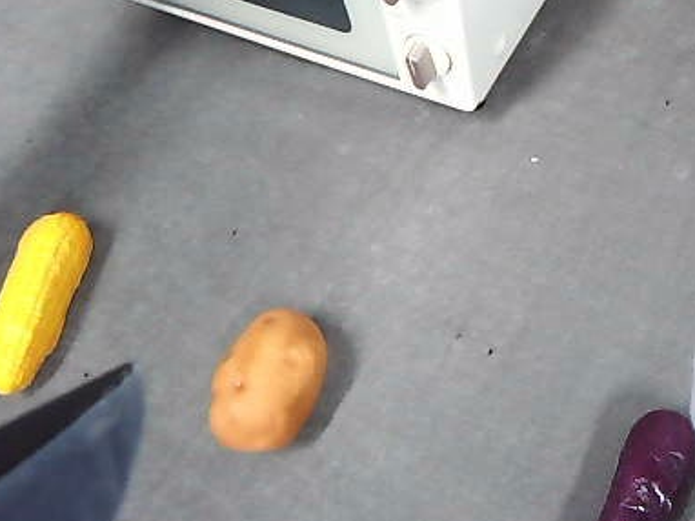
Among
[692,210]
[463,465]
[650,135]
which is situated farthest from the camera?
[650,135]

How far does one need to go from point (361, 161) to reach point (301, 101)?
0.083 metres

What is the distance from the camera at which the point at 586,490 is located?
1.565 feet

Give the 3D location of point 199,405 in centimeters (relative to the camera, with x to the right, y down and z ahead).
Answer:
(-9.7, 9.5, 56.0)

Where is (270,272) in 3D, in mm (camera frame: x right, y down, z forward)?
(-55, 8, 598)

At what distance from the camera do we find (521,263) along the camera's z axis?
1.823ft

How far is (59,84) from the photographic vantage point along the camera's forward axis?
0.738 meters

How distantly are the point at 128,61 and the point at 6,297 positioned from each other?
25.0 cm

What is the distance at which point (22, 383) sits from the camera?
1.898 feet

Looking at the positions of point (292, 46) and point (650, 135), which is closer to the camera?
point (650, 135)

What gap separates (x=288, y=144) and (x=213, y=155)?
0.060m

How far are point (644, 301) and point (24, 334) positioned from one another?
16.23 inches

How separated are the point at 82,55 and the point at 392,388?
43.0 cm

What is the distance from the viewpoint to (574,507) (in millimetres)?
475

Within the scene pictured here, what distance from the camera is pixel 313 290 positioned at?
58.3 cm

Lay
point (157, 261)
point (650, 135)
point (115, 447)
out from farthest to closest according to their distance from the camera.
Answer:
point (157, 261) > point (650, 135) > point (115, 447)

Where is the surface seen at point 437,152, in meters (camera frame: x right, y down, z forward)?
(0.068, -0.082, 0.615)

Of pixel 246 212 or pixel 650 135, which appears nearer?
pixel 650 135

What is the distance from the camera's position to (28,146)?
0.709m

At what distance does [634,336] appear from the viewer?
512 mm

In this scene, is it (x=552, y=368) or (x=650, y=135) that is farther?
(x=650, y=135)

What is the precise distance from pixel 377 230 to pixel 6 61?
0.401m

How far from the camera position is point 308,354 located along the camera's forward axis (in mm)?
510
